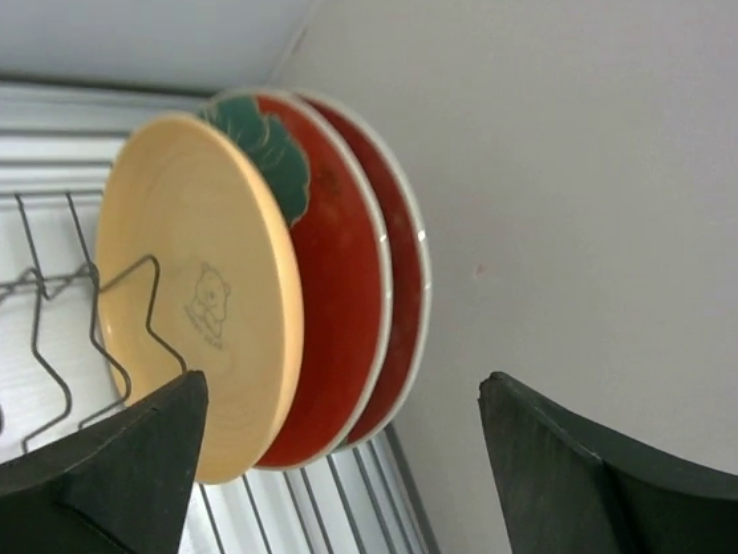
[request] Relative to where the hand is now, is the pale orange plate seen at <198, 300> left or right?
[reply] Left.
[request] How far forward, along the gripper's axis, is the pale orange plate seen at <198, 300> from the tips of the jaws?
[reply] ~10.5 centimetres.
